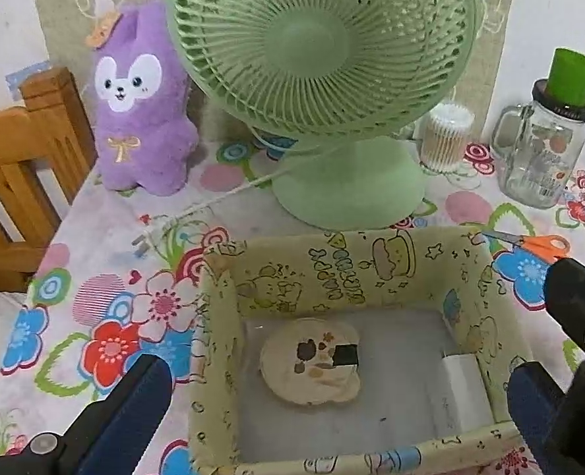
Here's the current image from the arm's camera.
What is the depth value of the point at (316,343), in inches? 12.3 in.
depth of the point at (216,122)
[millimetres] 534 mm.
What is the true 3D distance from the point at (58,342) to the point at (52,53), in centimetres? 38.1 cm.
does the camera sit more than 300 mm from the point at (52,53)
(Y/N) Y.
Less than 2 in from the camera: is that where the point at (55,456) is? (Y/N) N.
